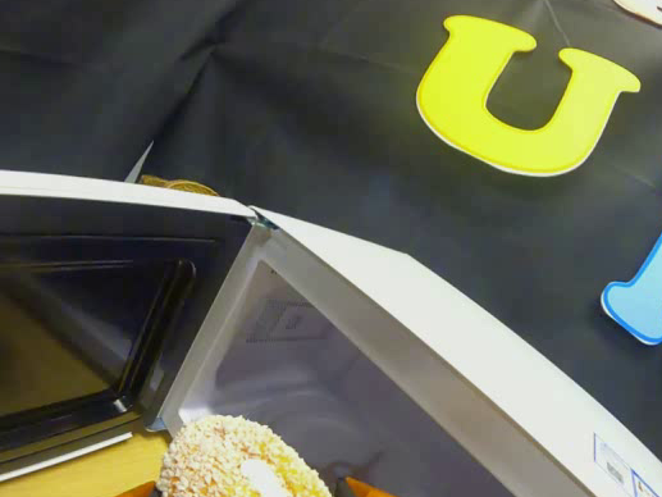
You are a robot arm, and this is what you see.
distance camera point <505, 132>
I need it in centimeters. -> 58
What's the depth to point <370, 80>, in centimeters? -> 68
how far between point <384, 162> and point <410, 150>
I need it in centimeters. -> 5
